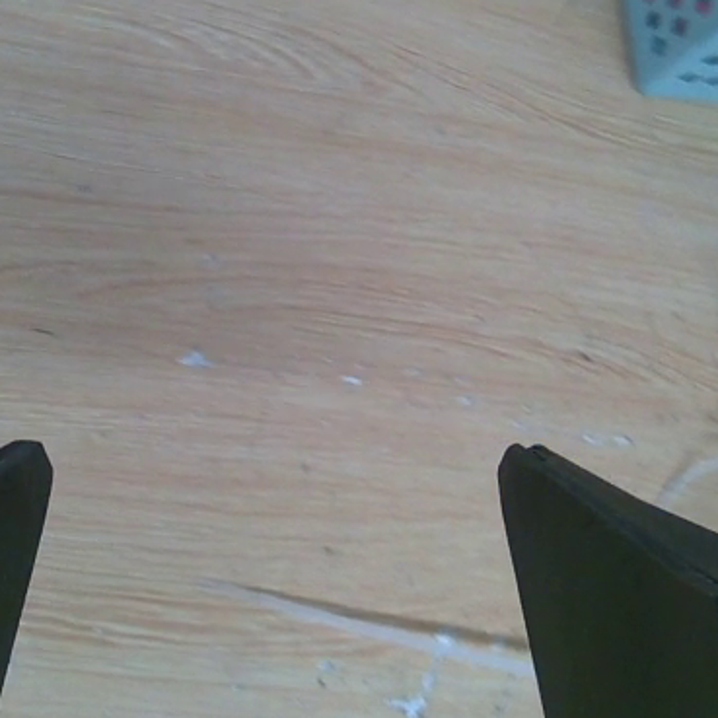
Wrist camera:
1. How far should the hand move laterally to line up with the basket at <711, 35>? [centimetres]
Maybe 20.6 cm right.
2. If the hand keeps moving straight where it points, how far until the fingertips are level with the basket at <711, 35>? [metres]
Still 0.254 m.
